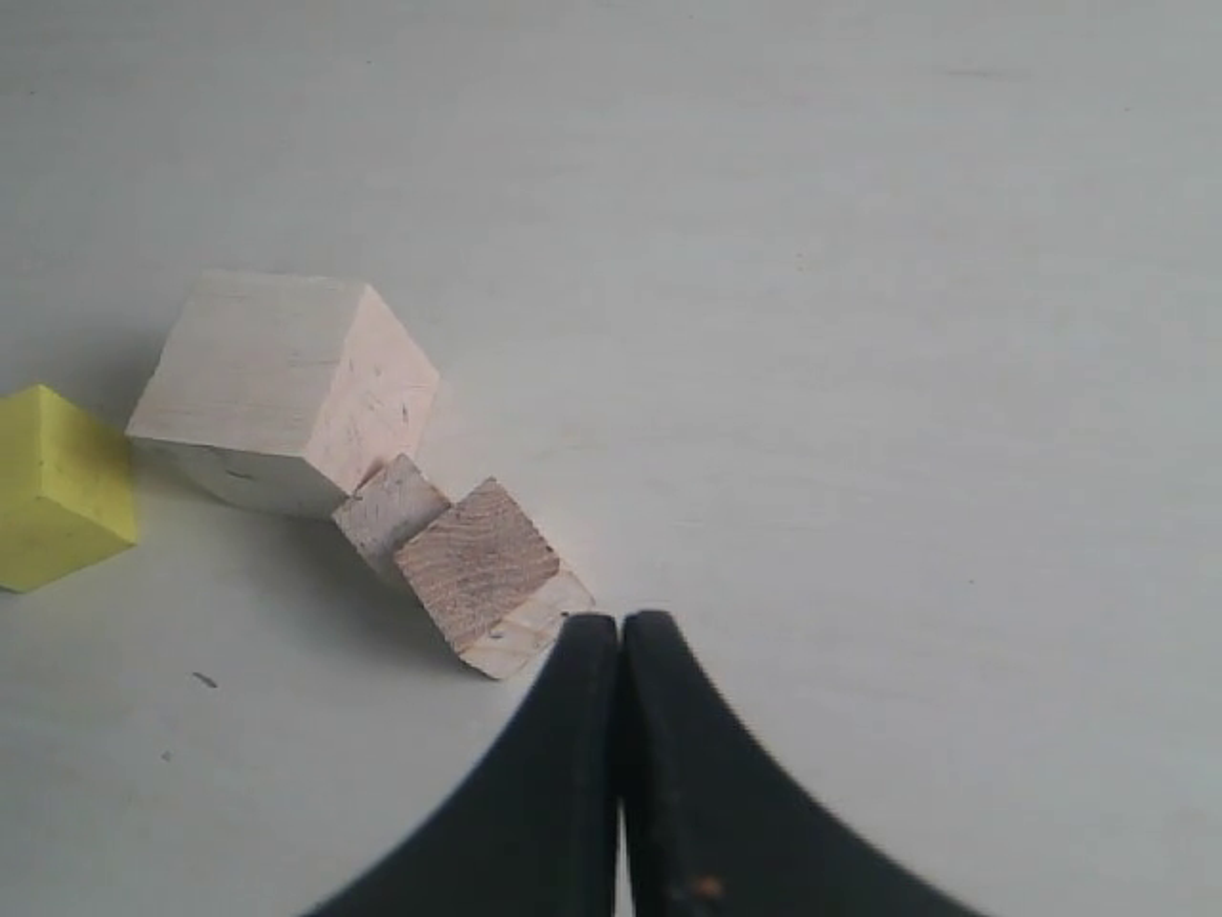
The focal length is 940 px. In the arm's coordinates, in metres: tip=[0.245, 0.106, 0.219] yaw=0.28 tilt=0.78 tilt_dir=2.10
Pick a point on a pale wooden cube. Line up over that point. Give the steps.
Pale wooden cube: at (291, 386)
Going straight down, the gripper lands at: (757, 773)
Gap right in the picture ≈ -0.165 m
Gap up in the picture ≈ 0.136 m
Picture right, in the arm's axes = (cos(yaw), sin(yaw)) = (cos(0.28), sin(0.28)) = (0.961, 0.276)
Picture up, in the arm's axes = (-sin(yaw), cos(yaw)) = (-0.276, 0.961)
Move = gap right × picture right + gap up × picture up = -0.165 × (0.961, 0.276) + 0.136 × (-0.276, 0.961) = (-0.196, 0.085) m
New position = tip + move = (0.245, 0.106) + (-0.196, 0.085) = (0.049, 0.191) m
Distance to move = √((-0.196)² + 0.085²) = 0.214 m
Lined up to begin with (within 0.02 m)? 0.214 ≥ 0.02, so no
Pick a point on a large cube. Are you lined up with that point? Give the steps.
Large cube: at (65, 467)
Going straight down, the gripper lands at: (757, 773)
Gap right in the picture ≈ -0.287 m
Gap up in the picture ≈ 0.124 m
Picture right, in the arm's axes = (cos(yaw), sin(yaw)) = (cos(0.28), sin(0.28)) = (0.961, 0.276)
Picture up, in the arm's axes = (-sin(yaw), cos(yaw)) = (-0.276, 0.961)
Move = gap right × picture right + gap up × picture up = -0.287 × (0.961, 0.276) + 0.124 × (-0.276, 0.961) = (-0.310, 0.040) m
New position = tip + move = (0.245, 0.106) + (-0.310, 0.040) = (-0.065, 0.146) m
Distance to move = √((-0.310)² + 0.040²) = 0.313 m
Lined up (within 0.02 m)? 0.313 ≥ 0.02, so no
